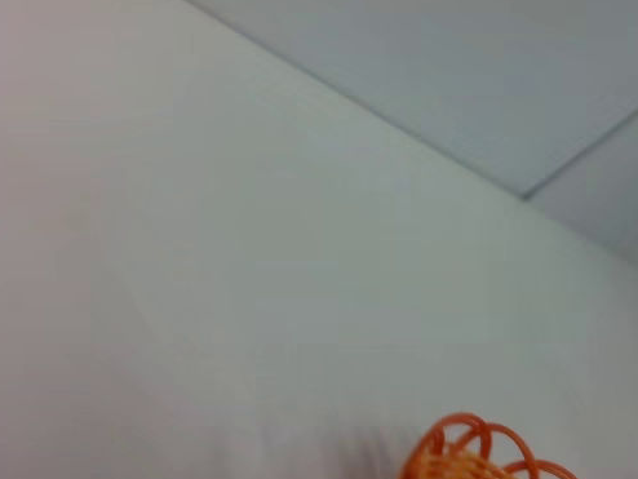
At what distance from the camera does the point at 441,145 appear?
606 millimetres.
How far away from the viewer does the point at 608,128 sit?
621 millimetres.
Say the depth of the point at 257,50.
524 millimetres.
How far is the point at 605,311 from where the picture was taken?
658 millimetres.
What's the range from the camera to the point at 5,112?
326 millimetres.
What's the z-distance of the point at 21,320 from the camera?
270 millimetres.
what depth is the point at 322,10 at
508 millimetres.
What is the Euclidean distance between the point at 605,311 and the point at 21,320?
516 millimetres.
